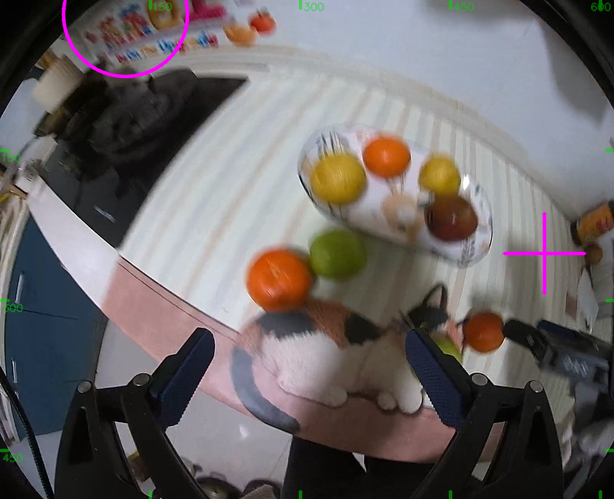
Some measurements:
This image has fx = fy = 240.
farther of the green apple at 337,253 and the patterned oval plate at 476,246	the patterned oval plate
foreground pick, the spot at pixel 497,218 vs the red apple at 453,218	the red apple at 453,218
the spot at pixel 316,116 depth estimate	32.9 cm
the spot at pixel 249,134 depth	31.7 cm
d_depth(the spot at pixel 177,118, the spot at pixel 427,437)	11.9 cm
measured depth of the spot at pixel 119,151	30.1 cm
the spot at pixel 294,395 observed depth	22.8 cm
